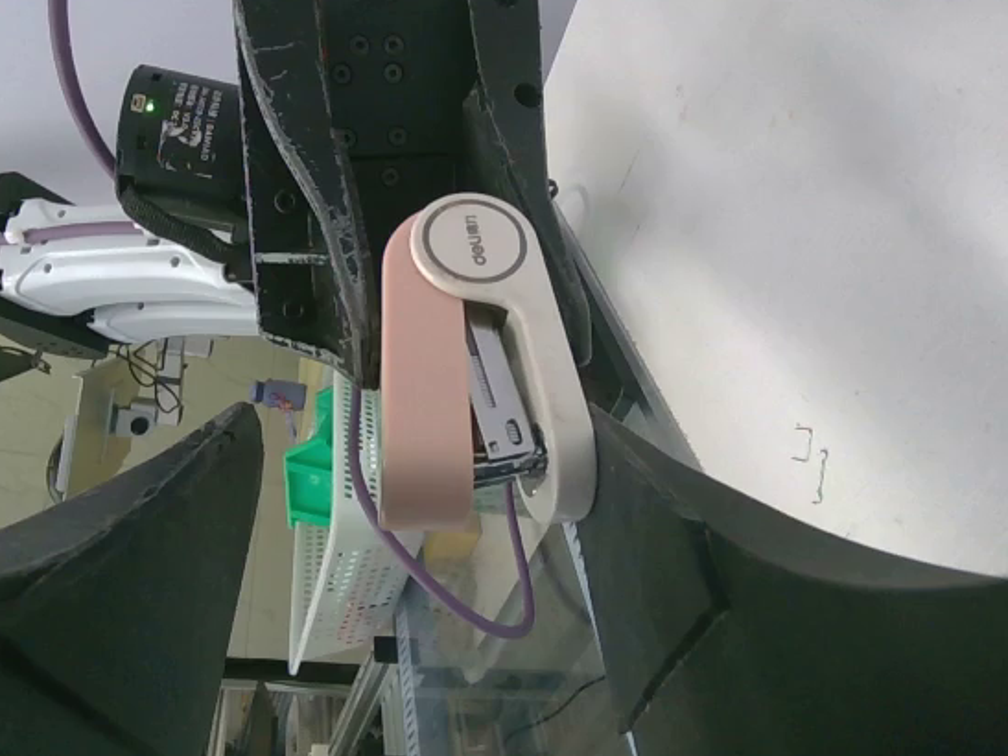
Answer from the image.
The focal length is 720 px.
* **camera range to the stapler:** 5.1 inches
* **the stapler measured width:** 1.3 inches
